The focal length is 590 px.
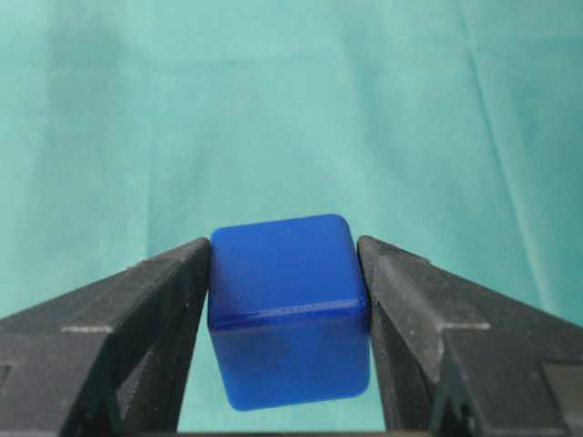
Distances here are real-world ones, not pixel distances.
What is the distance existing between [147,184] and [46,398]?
0.33 metres

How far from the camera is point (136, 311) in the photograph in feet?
0.32

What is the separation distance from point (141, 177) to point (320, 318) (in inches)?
11.24

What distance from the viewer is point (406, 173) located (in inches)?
15.64

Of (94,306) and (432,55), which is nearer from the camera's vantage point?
(94,306)

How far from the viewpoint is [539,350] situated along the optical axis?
8.1 centimetres

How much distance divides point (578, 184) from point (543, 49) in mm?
107

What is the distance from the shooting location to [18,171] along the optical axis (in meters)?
0.40

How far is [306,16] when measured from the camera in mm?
440

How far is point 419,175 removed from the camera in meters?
0.40

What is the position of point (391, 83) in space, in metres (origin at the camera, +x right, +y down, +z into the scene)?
(0.074, -0.102, 0.421)

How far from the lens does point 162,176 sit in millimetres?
396

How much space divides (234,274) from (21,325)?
2.44 inches

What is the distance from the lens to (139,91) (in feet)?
1.37

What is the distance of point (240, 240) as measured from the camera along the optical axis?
153mm

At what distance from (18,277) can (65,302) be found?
30.2 centimetres

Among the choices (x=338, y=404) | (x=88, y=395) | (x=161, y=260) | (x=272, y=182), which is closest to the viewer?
(x=88, y=395)

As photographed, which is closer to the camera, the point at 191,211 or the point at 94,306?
the point at 94,306

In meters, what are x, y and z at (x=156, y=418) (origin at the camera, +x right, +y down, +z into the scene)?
(-0.025, 0.037, 0.116)

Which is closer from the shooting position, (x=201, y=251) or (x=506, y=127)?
(x=201, y=251)

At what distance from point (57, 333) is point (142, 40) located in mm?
386

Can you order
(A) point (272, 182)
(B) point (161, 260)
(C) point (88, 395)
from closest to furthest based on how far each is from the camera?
1. (C) point (88, 395)
2. (B) point (161, 260)
3. (A) point (272, 182)

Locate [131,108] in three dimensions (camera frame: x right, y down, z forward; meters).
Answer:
(-0.108, -0.083, 0.414)
